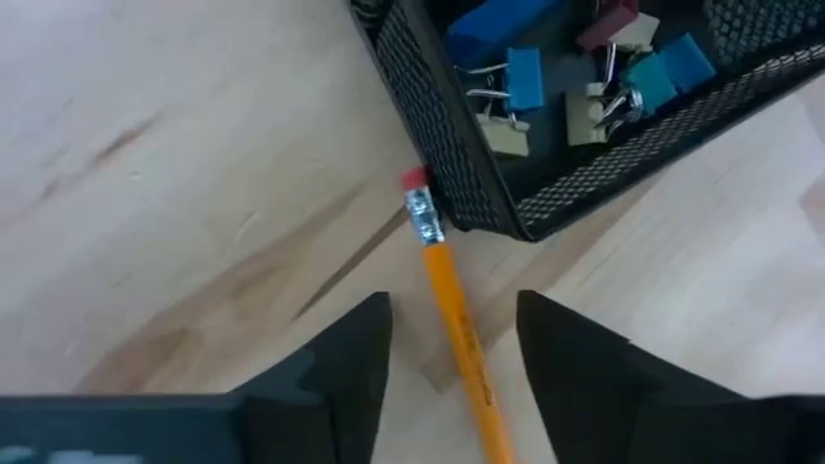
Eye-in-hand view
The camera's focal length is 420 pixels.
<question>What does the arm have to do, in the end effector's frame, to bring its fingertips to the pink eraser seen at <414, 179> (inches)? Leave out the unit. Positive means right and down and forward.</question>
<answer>(-0.4, -1.3, 0.4)</answer>
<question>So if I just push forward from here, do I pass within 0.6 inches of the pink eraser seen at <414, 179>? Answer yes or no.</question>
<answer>no</answer>
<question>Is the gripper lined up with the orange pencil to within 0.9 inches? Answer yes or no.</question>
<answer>yes</answer>
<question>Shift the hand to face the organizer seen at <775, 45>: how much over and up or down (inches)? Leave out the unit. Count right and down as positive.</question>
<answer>(3.7, -2.6)</answer>
